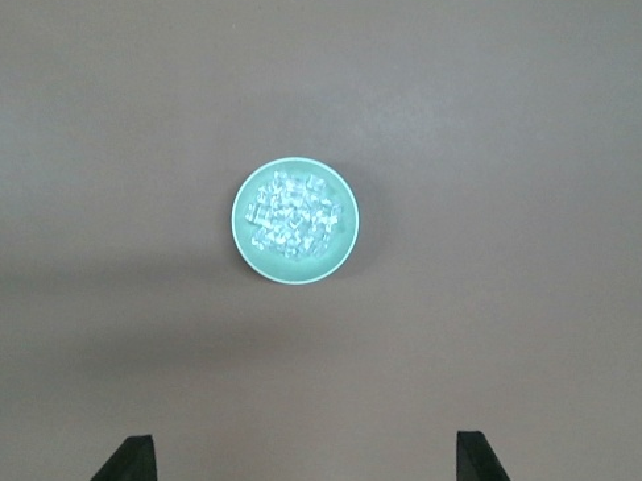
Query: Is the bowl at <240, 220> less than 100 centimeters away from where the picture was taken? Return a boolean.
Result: true
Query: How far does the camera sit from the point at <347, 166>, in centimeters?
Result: ~58.9 centimeters
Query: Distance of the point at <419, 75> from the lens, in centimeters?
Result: ~57.8 centimeters
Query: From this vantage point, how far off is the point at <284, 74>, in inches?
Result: ~22.6 inches
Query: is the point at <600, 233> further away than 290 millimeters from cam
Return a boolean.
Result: true
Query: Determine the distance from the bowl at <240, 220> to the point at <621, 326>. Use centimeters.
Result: ~48.6 centimeters
